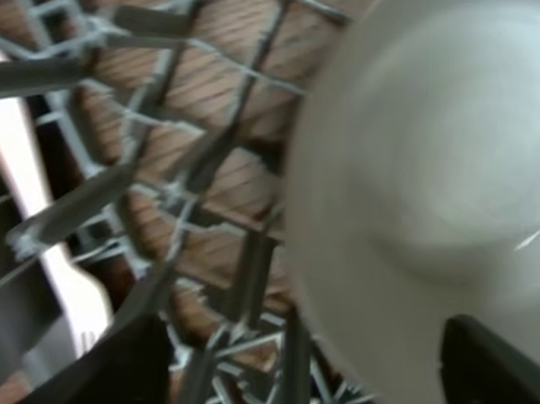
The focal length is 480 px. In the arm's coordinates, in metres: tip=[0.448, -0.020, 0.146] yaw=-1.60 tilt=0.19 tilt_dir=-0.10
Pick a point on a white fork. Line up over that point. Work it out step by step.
White fork: at (2, 119)
Where the gripper would land: (302, 172)
Gap right in the image ≈ -0.130 m
Gap up in the image ≈ 0.029 m
Image right, in the arm's axes = (cos(yaw), sin(yaw)) = (cos(-1.60), sin(-1.60)) = (-0.029, -1.000)
Image up, in the arm's axes = (-sin(yaw), cos(yaw)) = (1.000, -0.029)
Move = gap right × image right + gap up × image up = -0.130 × (-0.029, -1.000) + 0.029 × (1.000, -0.029) = (0.033, 0.129) m
Goal = tip + move = (0.448, -0.020) + (0.033, 0.129) = (0.481, 0.109) m
Length of the move = √(0.033² + 0.129²) = 0.133 m
Already lined up (within 0.02 m)? 0.133 ≥ 0.02, so no
